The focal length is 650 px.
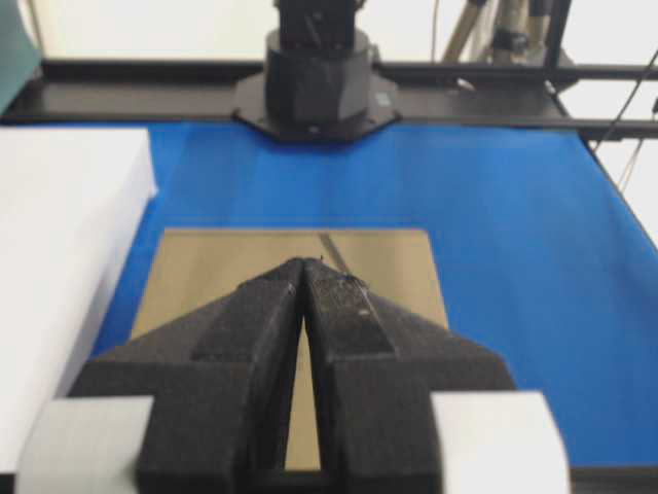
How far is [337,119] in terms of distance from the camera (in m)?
0.667
